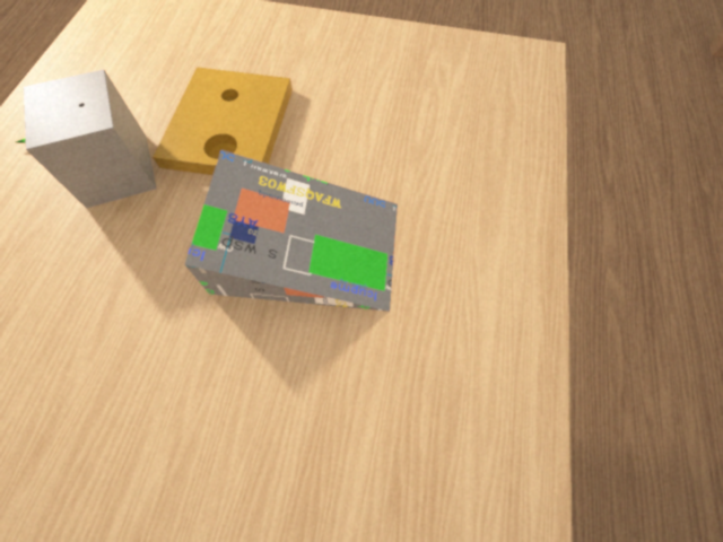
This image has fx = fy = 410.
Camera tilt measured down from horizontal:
64°
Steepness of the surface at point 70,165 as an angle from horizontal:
90°
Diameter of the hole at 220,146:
32 mm
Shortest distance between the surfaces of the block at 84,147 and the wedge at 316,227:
77 mm
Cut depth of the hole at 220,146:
13 mm
